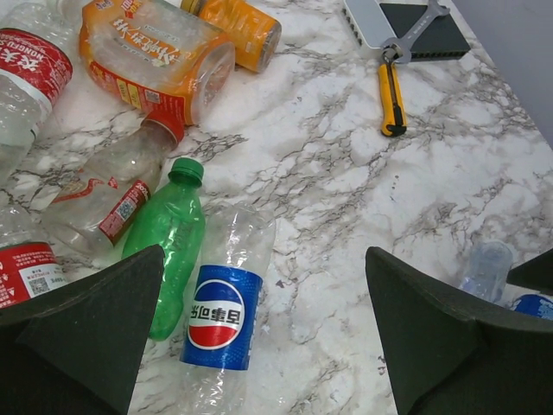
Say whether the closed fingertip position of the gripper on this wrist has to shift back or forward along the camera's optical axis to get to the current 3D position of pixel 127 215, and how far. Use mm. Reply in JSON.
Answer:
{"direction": "forward", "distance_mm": 124}

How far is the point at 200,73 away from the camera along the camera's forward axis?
0.33m

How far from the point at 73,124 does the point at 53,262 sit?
15.4cm

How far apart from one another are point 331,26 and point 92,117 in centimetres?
37.6

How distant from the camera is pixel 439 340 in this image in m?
0.08

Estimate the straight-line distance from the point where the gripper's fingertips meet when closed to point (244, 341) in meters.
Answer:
0.14

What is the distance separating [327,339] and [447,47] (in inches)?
20.33

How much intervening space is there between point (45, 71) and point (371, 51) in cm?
42.4

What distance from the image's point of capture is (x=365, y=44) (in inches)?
19.85

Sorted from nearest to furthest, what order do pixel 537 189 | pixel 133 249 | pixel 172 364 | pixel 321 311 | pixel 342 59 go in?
1. pixel 133 249
2. pixel 172 364
3. pixel 321 311
4. pixel 342 59
5. pixel 537 189

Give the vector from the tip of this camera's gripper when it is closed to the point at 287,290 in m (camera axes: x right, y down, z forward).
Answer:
(0.015, 0.062, 0.200)

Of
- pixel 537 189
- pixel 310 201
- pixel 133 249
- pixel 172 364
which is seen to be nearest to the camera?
pixel 133 249

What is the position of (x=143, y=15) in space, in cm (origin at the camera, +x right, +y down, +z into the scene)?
(-14.5, -21.0, 35.7)

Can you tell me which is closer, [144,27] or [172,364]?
[172,364]

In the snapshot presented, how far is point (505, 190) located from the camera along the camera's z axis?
523 millimetres

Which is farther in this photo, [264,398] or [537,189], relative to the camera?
[537,189]

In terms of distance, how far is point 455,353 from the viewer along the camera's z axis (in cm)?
7.5

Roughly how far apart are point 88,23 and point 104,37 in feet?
0.06

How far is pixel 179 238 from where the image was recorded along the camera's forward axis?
0.901 feet

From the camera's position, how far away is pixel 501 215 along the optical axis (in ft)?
1.64

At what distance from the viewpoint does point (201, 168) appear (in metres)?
0.32

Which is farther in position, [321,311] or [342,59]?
[342,59]

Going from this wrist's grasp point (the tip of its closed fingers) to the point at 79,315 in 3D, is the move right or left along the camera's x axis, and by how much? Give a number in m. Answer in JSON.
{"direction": "left", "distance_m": 0.045}

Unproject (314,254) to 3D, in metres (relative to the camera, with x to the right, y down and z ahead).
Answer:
(0.039, 0.047, 0.374)

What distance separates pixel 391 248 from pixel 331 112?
195mm

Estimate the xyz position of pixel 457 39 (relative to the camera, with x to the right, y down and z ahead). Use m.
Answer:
(0.310, -0.300, 0.583)

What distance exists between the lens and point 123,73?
1.055 feet
